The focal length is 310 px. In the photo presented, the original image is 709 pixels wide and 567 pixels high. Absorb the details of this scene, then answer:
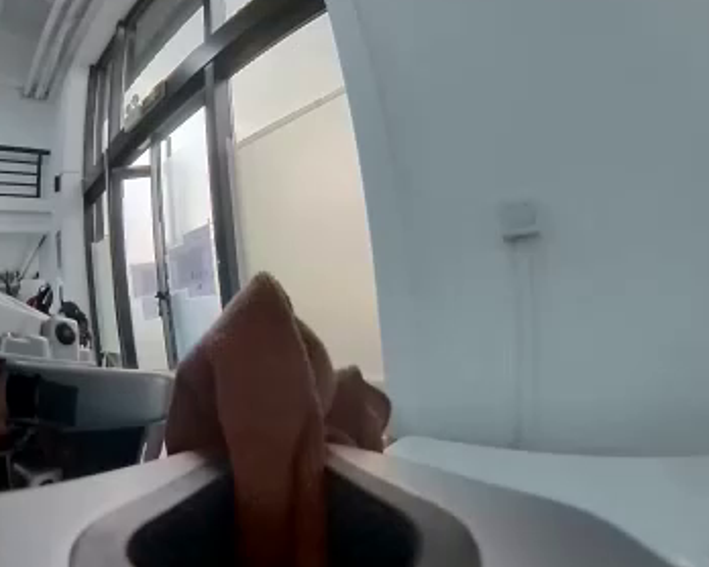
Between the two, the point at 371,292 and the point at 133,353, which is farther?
the point at 133,353

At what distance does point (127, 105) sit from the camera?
78.60 inches

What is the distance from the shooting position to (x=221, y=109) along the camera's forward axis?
1546 millimetres

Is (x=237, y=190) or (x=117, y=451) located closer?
(x=117, y=451)

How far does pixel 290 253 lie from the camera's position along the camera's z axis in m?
1.429

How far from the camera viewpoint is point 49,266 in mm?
2597

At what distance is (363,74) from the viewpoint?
2.798 ft

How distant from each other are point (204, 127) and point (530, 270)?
6.145 ft

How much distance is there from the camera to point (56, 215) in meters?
2.422

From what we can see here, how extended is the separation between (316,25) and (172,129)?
1240mm

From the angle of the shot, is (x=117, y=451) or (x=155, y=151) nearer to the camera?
(x=117, y=451)

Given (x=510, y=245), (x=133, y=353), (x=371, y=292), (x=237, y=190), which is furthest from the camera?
(x=133, y=353)

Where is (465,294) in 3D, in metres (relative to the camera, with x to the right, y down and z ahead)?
(0.273, 0.026, 0.770)

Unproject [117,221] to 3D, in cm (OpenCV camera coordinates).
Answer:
(-208.3, -59.3, 219.4)

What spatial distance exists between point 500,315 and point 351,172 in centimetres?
83.9

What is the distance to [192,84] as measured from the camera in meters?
1.627

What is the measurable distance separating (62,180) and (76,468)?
405.0cm

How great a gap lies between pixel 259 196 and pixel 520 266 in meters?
1.235

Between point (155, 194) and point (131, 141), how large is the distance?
0.677 m

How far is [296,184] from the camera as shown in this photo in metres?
1.403

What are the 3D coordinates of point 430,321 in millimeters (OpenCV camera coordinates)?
(196, 94, 801)

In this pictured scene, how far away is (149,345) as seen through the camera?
6.384ft

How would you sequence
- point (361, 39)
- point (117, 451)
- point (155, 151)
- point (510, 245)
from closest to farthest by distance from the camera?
point (117, 451) → point (510, 245) → point (361, 39) → point (155, 151)
